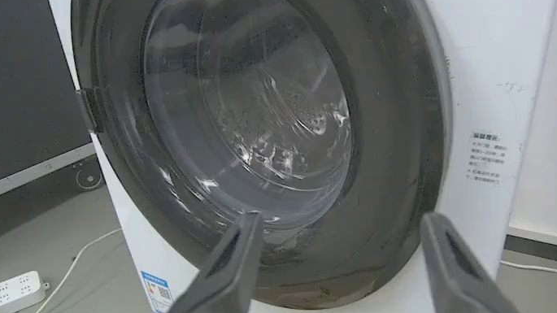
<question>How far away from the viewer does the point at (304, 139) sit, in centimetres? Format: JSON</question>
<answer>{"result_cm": 49}</answer>
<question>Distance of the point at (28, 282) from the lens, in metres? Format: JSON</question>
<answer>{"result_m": 0.98}</answer>
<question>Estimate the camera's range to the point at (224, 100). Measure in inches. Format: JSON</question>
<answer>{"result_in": 22}</answer>
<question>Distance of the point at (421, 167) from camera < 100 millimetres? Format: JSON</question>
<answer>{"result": false}</answer>
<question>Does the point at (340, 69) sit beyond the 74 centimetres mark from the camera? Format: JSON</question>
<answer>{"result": false}</answer>
